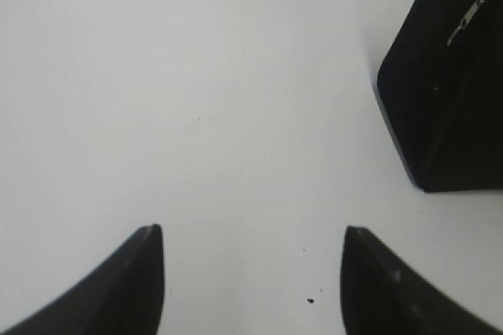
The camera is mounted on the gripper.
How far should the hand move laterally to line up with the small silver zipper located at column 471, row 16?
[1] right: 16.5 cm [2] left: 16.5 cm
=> 1
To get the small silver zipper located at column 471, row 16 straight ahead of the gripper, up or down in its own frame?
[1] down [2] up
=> 2
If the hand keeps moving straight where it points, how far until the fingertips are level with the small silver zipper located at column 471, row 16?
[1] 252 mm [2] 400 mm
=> 1
